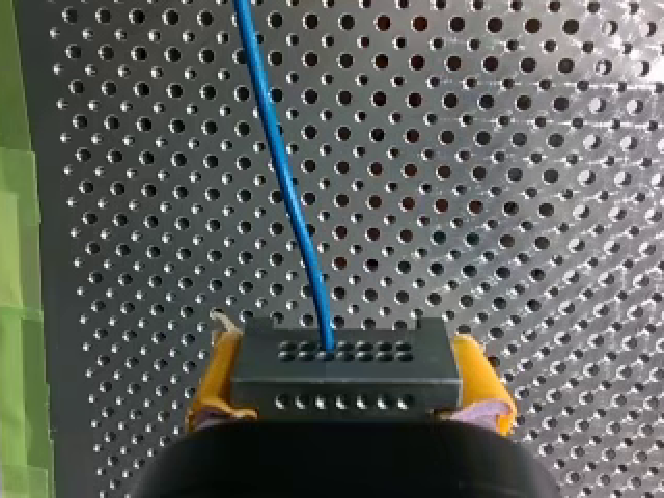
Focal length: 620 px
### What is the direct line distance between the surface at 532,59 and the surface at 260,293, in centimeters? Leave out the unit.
21.3

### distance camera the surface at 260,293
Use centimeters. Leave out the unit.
40.3

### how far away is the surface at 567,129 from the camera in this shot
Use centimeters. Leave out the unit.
35.3

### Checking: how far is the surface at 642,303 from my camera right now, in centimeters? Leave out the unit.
37.6

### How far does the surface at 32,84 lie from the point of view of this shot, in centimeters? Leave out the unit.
38.1

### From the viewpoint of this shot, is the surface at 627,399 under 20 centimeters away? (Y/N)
N

